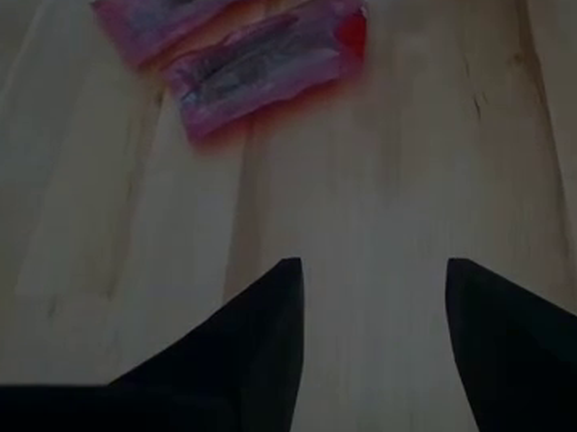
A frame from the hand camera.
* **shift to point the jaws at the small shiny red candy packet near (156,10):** 4.2 inches to the left / 1.9 inches up.
